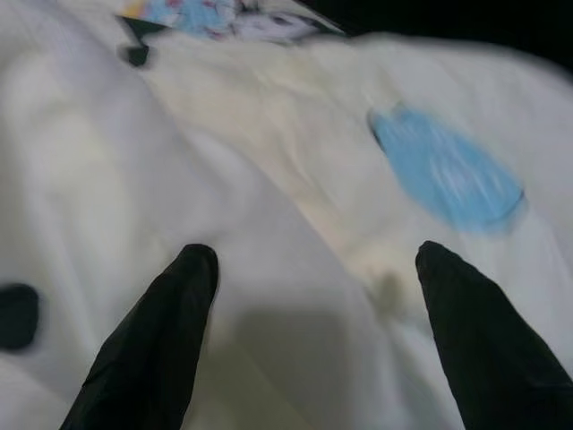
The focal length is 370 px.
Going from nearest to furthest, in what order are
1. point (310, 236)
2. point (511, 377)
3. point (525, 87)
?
1. point (511, 377)
2. point (310, 236)
3. point (525, 87)

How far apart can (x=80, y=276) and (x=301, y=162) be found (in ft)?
0.330

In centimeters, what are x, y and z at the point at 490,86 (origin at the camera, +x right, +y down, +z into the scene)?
(12.4, -7.9, 22.5)

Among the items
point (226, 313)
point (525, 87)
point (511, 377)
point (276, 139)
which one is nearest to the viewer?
point (511, 377)

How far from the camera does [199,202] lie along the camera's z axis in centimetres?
12.8

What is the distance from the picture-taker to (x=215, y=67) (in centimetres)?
21.3

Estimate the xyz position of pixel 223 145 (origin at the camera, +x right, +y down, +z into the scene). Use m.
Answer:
(-0.028, -0.029, 0.156)

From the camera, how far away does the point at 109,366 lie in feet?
0.207

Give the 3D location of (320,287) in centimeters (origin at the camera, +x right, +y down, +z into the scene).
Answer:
(1.1, 2.5, 12.8)

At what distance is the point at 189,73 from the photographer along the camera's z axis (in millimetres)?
201

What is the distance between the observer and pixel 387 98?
8.35 inches

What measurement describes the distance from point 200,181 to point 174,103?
0.057m

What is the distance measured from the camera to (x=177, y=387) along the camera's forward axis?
0.246 feet

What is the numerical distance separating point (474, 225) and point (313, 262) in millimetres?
81

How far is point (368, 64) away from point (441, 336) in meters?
0.199

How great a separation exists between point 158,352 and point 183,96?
142mm

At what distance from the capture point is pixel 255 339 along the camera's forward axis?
11.1 cm

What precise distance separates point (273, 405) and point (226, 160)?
0.296 feet

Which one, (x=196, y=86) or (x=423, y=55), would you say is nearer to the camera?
(x=196, y=86)

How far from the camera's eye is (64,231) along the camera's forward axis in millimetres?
112

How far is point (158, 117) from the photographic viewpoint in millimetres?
150

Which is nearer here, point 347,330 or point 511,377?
point 511,377
